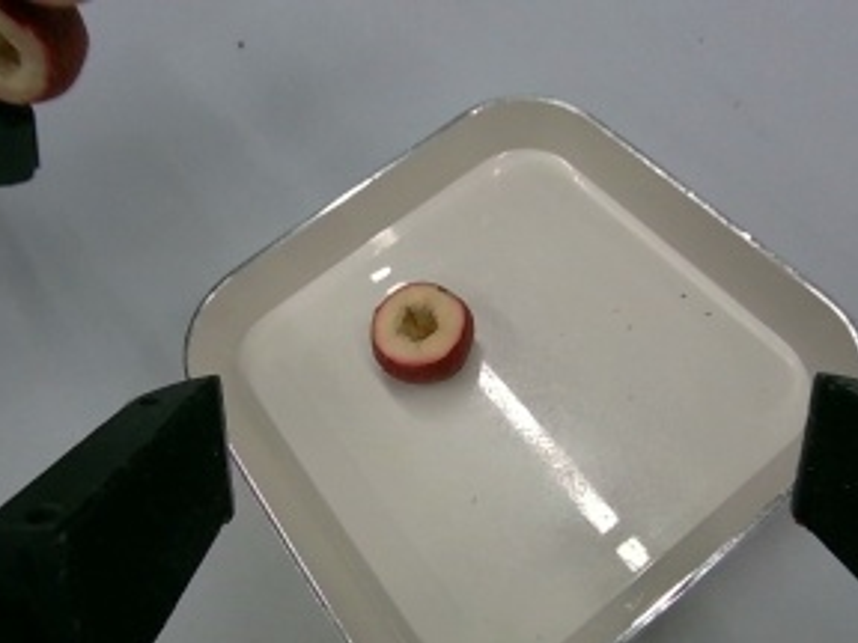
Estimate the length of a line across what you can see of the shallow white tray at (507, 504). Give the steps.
Real span ≈ 15.1 cm
Edge pixels: (296, 555), (752, 241)
Span in pixels = sqrt((752 - 296)^2 + (555 - 241)^2) = 554 px
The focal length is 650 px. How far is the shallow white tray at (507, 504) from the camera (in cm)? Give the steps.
Distance = focal length * real span / span in pixels = 650 * 15.1 / 554 = 17.7 cm
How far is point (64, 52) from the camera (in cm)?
13.9
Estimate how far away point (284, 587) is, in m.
0.177
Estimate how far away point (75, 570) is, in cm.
6.0
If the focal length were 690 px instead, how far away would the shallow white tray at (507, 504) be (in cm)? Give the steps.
Distance = focal length * real span / span in pixels = 690 * 15.1 / 554 = 18.8 cm
